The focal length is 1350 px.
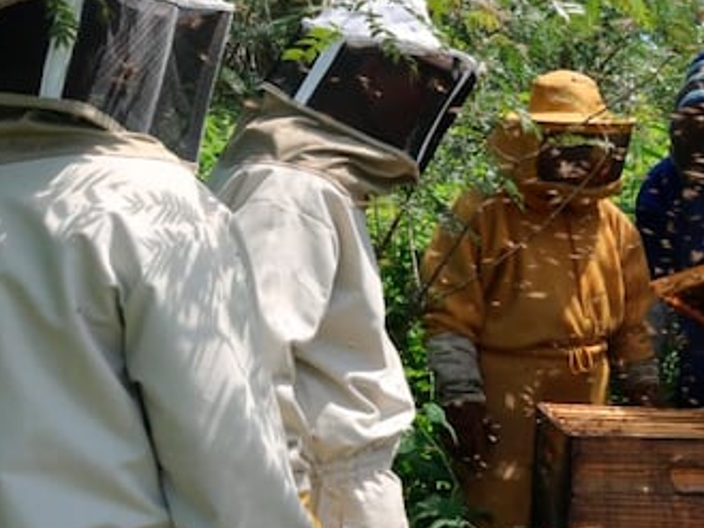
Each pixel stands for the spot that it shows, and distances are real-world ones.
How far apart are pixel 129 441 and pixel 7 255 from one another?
316 mm

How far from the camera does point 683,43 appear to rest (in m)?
4.20

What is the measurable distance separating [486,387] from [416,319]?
1.13 ft

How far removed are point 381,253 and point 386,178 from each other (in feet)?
5.23

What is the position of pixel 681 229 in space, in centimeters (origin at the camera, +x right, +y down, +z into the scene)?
(132, -14, 536)

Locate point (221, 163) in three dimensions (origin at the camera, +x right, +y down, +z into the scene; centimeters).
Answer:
(-31, -24, 324)

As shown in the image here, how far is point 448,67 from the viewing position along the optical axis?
10.6ft

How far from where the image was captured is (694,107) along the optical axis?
504cm

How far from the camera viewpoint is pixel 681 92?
17.7 ft

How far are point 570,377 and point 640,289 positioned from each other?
1.51 ft

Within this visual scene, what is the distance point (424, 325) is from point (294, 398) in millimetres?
1926

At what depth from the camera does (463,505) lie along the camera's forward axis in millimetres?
4135

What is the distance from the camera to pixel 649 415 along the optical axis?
3.88 meters

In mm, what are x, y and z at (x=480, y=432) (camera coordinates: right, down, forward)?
(432, 569, 4525)

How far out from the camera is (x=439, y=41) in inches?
128

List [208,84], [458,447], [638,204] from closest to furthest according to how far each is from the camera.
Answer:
[208,84] < [458,447] < [638,204]

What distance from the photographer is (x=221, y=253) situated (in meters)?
2.08

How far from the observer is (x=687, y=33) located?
13.6 feet

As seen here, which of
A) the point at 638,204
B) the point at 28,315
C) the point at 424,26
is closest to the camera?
the point at 28,315

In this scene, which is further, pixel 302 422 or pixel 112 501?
pixel 302 422

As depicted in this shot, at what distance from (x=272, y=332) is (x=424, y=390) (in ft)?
7.25

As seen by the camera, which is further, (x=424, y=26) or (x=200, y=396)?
(x=424, y=26)

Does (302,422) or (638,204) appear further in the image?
(638,204)
